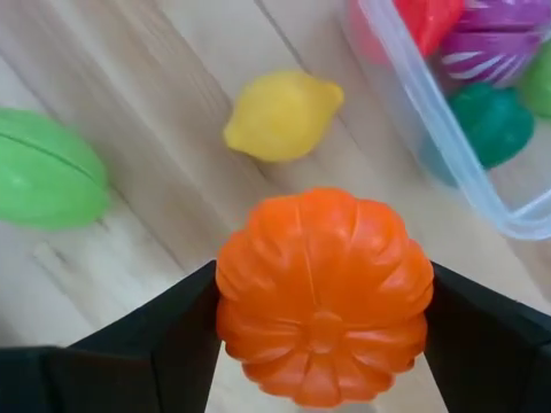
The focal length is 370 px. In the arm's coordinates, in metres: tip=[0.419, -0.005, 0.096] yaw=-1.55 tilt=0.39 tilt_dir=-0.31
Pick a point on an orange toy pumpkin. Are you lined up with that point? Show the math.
Orange toy pumpkin: pixel (324, 275)
Spot straight below the gripper: (314, 275)
Error right in the picture ≈ -0.006 m (measured in the arm's xy plane; from this camera angle, the point appears right of the landing spot)
Error up in the picture ≈ 0.005 m
Picture right, in the arm's axes = (cos(yaw), sin(yaw)) = (cos(-1.55), sin(-1.55)) = (0.021, -1.000)
Picture up, in the arm's axes = (-sin(yaw), cos(yaw)) = (1.000, 0.021)
Move = error right × picture right + error up × picture up = -0.006 × (0.021, -1.000) + 0.005 × (1.000, 0.021) = (0.005, 0.006) m
Goal = tip + move = (0.419, -0.005) + (0.005, 0.006) = (0.424, 0.001) m
Length of the move = √(0.005² + 0.006²) = 0.008 m
Lined up (within 0.02 m)? 0.008 < 0.02, so yes
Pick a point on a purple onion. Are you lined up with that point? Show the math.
Purple onion: pixel (487, 57)
Spot straight below the gripper: (314, 275)
Error right in the picture ≈ 0.103 m
Error up in the picture ≈ 0.096 m
Picture right, in the arm's axes = (cos(yaw), sin(yaw)) = (cos(-1.55), sin(-1.55)) = (0.021, -1.000)
Picture up, in the arm's axes = (-sin(yaw), cos(yaw)) = (1.000, 0.021)
Move = error right × picture right + error up × picture up = 0.103 × (0.021, -1.000) + 0.096 × (1.000, 0.021) = (0.098, -0.101) m
Goal = tip + move = (0.419, -0.005) + (0.098, -0.101) = (0.517, -0.106) m
Length of the move = √(0.098² + (-0.101)²) = 0.141 m
Lined up (within 0.02 m)? 0.141 ≥ 0.02, so no
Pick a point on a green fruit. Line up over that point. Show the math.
Green fruit: pixel (17, 166)
Spot straight below the gripper: (314, 275)
Error right in the picture ≈ -0.108 m
Error up in the picture ≈ 0.037 m
Picture right, in the arm's axes = (cos(yaw), sin(yaw)) = (cos(-1.55), sin(-1.55)) = (0.021, -1.000)
Picture up, in the arm's axes = (-sin(yaw), cos(yaw)) = (1.000, 0.021)
Move = error right × picture right + error up × picture up = -0.108 × (0.021, -1.000) + 0.037 × (1.000, 0.021) = (0.035, 0.109) m
Goal = tip + move = (0.419, -0.005) + (0.035, 0.109) = (0.454, 0.104) m
Length of the move = √(0.035² + 0.109²) = 0.114 m
Already lined up (within 0.02 m)? 0.114 ≥ 0.02, so no
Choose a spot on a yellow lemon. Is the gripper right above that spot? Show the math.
Yellow lemon: pixel (288, 103)
Spot straight below the gripper: (314, 275)
Error right in the picture ≈ 0.000 m
Error up in the picture ≈ 0.068 m
Picture right, in the arm's axes = (cos(yaw), sin(yaw)) = (cos(-1.55), sin(-1.55)) = (0.021, -1.000)
Picture up, in the arm's axes = (-sin(yaw), cos(yaw)) = (1.000, 0.021)
Move = error right × picture right + error up × picture up = 0.000 × (0.021, -1.000) + 0.068 × (1.000, 0.021) = (0.068, 0.001) m
Goal = tip + move = (0.419, -0.005) + (0.068, 0.001) = (0.487, -0.004) m
Length of the move = √(0.068² + 0.001²) = 0.068 m
Lined up (within 0.02 m)? 0.068 ≥ 0.02, so no
